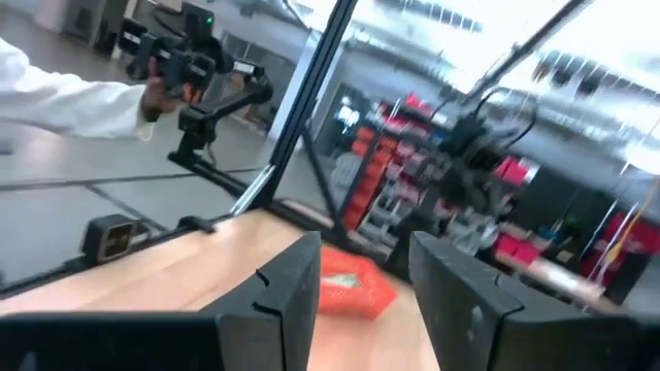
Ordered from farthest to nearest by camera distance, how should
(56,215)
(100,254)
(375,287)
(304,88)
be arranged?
(56,215) > (304,88) > (375,287) > (100,254)

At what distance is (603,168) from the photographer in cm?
358.5

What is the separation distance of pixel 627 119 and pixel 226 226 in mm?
4440

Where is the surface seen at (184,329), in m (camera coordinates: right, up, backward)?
(-0.016, -0.015, -0.035)

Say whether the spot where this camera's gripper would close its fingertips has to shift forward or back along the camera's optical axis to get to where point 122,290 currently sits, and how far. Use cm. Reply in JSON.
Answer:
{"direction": "forward", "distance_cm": 26.2}

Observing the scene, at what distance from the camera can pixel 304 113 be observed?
76.6 cm

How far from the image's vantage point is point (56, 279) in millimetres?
343

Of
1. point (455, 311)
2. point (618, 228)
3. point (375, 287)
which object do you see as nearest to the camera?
point (455, 311)

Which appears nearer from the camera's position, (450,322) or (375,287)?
(450,322)

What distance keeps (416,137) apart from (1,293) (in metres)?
2.39

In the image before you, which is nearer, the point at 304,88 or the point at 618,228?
the point at 304,88

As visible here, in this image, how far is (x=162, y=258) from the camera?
0.46 meters

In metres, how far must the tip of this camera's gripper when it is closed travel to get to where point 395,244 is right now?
0.69

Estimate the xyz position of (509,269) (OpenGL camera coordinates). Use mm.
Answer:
(1270, -585, -2375)

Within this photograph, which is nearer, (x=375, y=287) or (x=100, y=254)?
(x=100, y=254)

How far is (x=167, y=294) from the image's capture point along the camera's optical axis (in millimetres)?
394

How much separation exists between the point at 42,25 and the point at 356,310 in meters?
6.24

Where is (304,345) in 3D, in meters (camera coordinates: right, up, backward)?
(-0.007, -0.038, -0.080)

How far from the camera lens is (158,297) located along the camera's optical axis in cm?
38.4

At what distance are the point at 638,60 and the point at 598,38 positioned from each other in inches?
16.16

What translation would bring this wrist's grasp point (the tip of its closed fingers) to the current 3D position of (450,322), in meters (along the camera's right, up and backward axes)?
(0.017, -0.013, 0.031)

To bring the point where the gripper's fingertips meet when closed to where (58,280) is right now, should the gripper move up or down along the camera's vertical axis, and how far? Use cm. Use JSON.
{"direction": "down", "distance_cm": 7.8}

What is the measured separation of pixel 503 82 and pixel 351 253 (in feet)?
12.54

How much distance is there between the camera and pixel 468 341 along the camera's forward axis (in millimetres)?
70

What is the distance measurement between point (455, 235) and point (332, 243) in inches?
64.43

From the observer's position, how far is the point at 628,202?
11.367 ft

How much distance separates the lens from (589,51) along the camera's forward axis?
328.4cm
